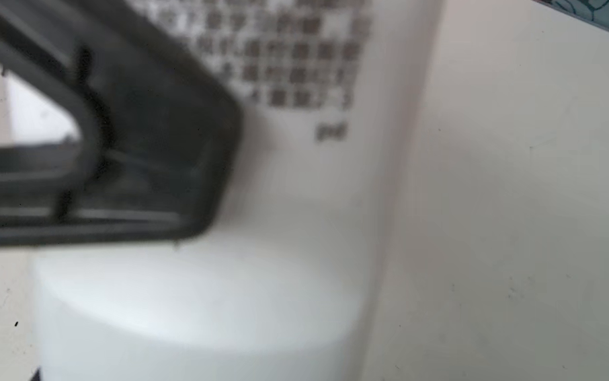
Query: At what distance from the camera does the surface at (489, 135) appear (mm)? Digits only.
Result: 423
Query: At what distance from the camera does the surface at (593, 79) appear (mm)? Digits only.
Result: 467
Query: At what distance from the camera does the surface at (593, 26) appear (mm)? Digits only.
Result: 504
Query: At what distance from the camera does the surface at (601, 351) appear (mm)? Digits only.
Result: 353
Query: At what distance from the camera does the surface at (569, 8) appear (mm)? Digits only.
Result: 539
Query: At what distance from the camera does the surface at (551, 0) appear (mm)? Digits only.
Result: 541
